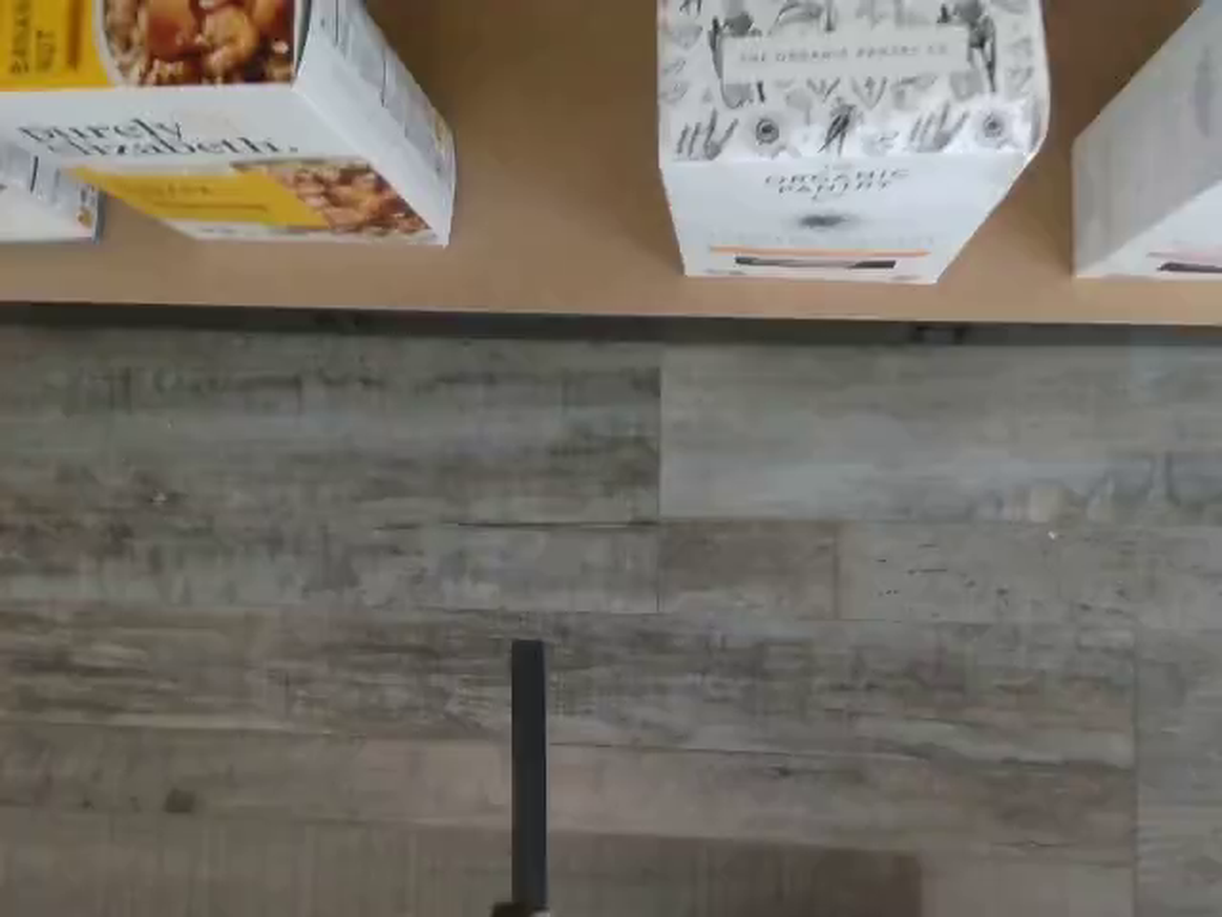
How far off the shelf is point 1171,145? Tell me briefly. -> Point 1171,145 is 0.130m above the shelf.
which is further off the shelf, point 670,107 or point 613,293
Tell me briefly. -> Of point 670,107 and point 613,293, point 670,107 is higher.
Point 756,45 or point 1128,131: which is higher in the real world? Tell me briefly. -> Of point 756,45 and point 1128,131, point 756,45 is higher.
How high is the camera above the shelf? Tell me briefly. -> The lens's height over the shelf is 0.556m.
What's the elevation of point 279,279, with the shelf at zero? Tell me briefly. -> Measured up from the shelf, point 279,279 is at 0.000m.
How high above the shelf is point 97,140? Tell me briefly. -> Relative to the shelf, the height of point 97,140 is 0.155m.
